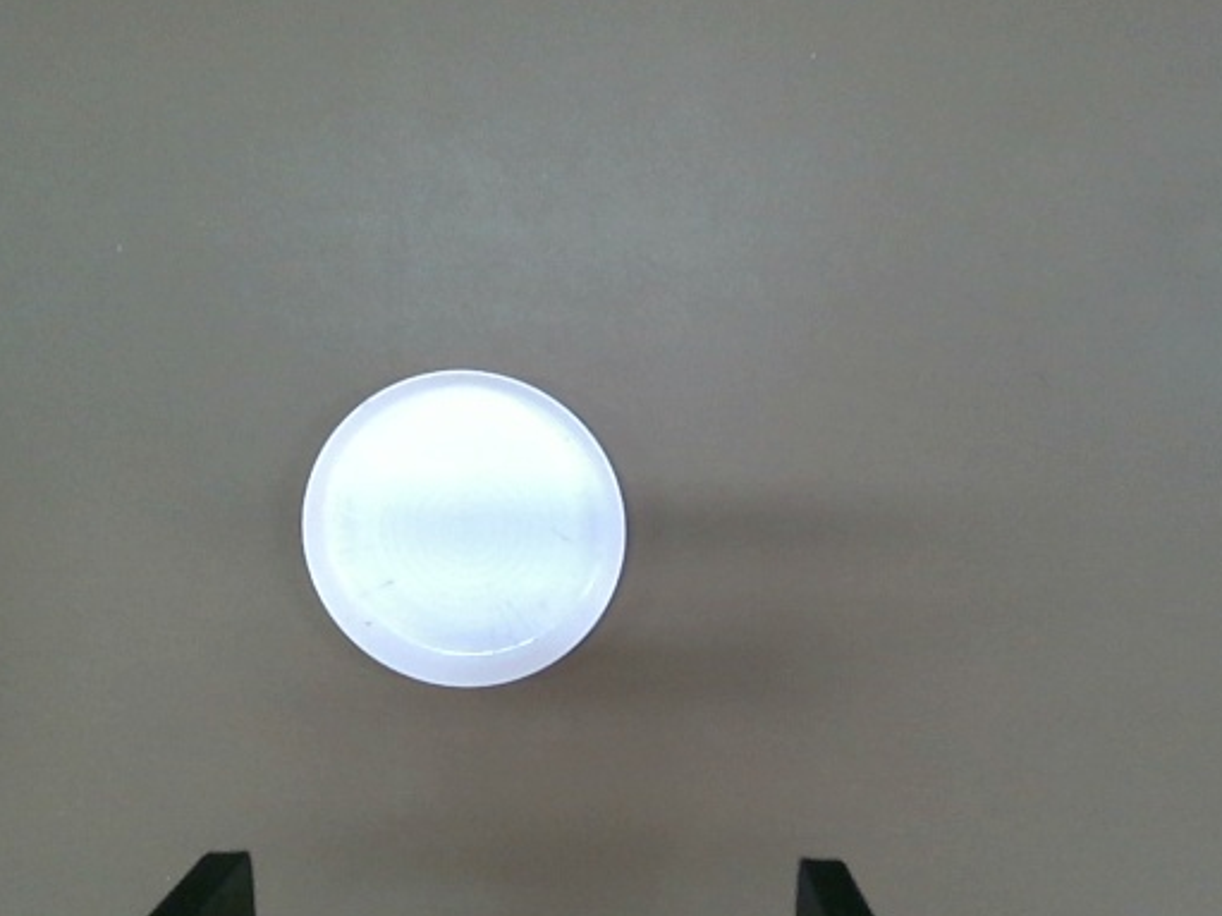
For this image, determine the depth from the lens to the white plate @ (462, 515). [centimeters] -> 54.0
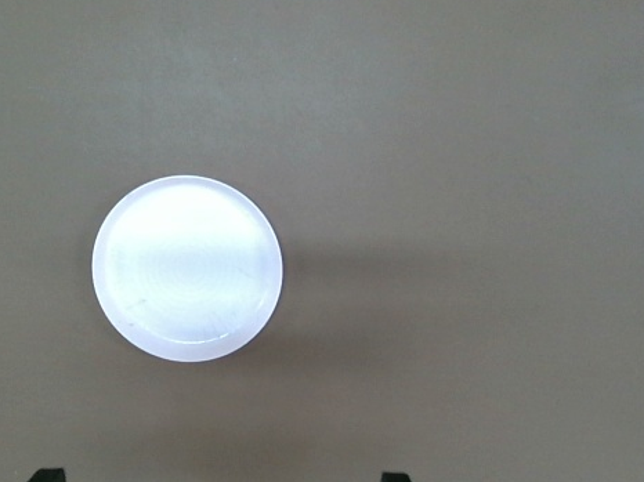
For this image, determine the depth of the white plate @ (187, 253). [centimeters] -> 52.7
